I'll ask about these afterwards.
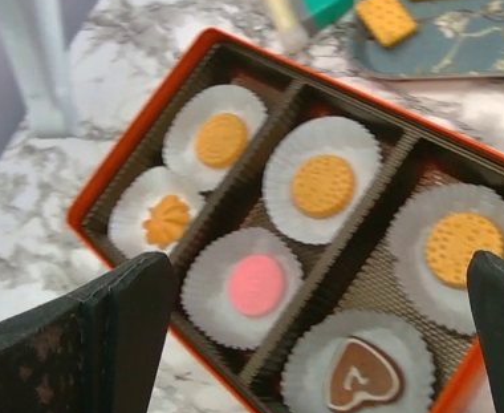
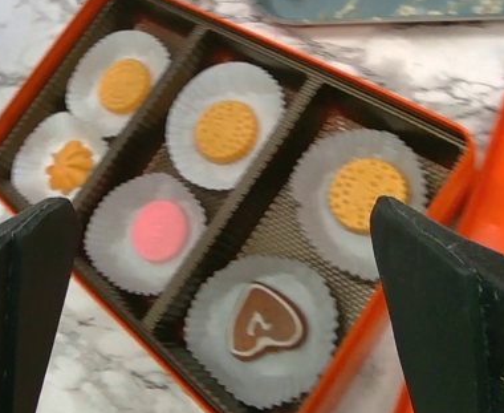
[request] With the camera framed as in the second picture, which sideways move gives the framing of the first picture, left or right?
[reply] left
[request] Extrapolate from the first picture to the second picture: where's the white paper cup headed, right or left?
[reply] left
